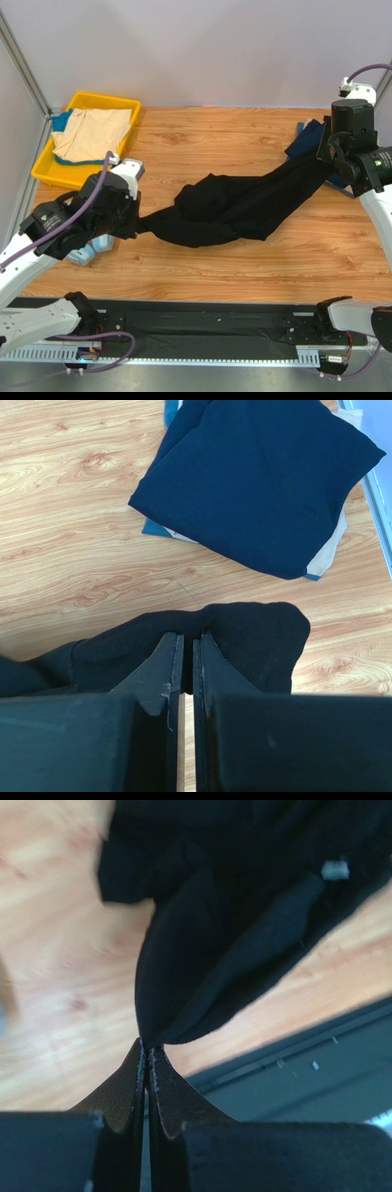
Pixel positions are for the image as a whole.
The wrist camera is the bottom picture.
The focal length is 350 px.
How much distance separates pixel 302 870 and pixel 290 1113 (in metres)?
0.272

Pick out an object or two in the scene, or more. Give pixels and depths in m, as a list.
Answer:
- cloth (237,906): 0.360 m

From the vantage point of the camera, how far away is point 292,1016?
0.425m

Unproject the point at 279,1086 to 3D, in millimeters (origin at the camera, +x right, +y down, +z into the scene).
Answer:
(96, 106, 428)

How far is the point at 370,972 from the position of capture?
0.446 m

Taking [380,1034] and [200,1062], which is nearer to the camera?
[200,1062]

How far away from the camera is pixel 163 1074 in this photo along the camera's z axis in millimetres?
102

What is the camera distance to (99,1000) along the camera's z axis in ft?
1.189

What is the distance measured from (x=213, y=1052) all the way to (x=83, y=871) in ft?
0.781

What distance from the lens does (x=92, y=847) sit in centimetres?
34.5

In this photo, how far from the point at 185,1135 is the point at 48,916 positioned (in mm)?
352

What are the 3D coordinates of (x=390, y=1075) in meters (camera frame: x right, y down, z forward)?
(0.235, 0.098, 0.464)

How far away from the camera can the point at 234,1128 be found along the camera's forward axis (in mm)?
33

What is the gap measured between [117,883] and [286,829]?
179mm

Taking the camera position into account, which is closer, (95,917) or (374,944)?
(95,917)

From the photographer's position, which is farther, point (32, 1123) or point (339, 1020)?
point (339, 1020)

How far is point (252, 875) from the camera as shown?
14.45 inches

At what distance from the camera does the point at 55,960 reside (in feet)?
1.135
